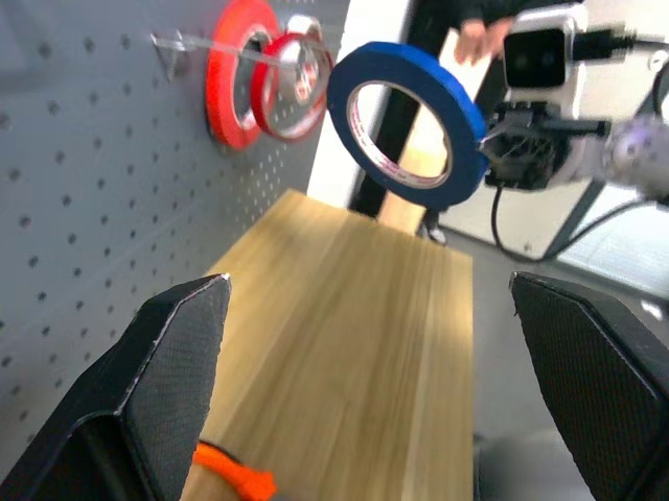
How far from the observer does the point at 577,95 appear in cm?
29.4

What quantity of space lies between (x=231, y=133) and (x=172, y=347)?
0.282 metres

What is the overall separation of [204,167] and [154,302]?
281 mm

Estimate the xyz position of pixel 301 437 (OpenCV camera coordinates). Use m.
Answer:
(-0.023, 0.140, 0.313)

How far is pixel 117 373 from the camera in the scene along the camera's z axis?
0.062 m

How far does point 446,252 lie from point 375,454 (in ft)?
1.139

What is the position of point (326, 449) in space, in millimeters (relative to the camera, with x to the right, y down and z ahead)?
(-4, 148, 310)

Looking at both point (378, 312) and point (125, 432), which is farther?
point (378, 312)

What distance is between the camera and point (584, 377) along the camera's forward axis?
7.3 cm

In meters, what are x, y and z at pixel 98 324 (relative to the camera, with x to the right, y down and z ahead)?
(-0.160, 0.048, 0.281)

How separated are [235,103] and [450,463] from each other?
0.334 m

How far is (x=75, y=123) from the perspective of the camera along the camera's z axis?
0.668 feet

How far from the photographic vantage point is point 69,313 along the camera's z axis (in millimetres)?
251

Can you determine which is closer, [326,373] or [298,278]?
[326,373]

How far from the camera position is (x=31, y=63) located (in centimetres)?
17.1

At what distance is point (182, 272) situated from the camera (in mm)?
370

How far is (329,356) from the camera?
38.2cm

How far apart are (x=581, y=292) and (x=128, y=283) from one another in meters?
0.292

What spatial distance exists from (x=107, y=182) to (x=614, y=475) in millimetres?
261

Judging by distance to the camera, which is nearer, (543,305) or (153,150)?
(543,305)

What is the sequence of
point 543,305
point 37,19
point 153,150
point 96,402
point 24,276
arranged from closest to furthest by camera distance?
point 96,402 < point 543,305 < point 37,19 < point 24,276 < point 153,150

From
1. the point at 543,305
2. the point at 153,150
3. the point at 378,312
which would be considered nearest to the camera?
the point at 543,305

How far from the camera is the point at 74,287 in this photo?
247mm
